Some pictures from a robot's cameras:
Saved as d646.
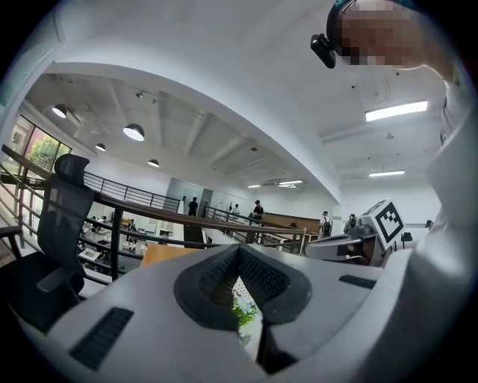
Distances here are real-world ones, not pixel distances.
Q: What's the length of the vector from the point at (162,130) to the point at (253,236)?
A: 5.54 m.
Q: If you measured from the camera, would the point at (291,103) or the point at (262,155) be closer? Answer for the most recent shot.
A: The point at (291,103).
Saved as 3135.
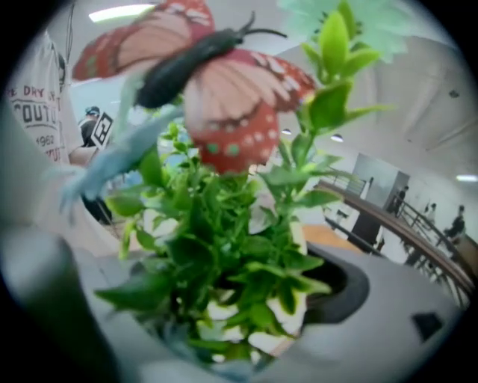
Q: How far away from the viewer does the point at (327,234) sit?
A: 0.52 m.
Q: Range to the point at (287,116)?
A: 5.67 m.
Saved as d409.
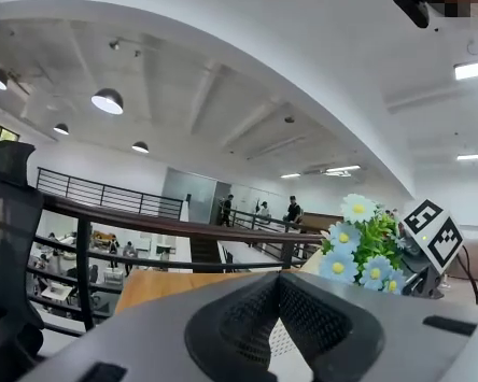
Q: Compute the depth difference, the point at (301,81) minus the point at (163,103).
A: -3.55 m.
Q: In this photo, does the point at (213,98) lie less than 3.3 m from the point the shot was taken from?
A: No.
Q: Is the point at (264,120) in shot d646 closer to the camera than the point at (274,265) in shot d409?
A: No.
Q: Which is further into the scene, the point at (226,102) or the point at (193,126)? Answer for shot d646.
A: The point at (193,126).
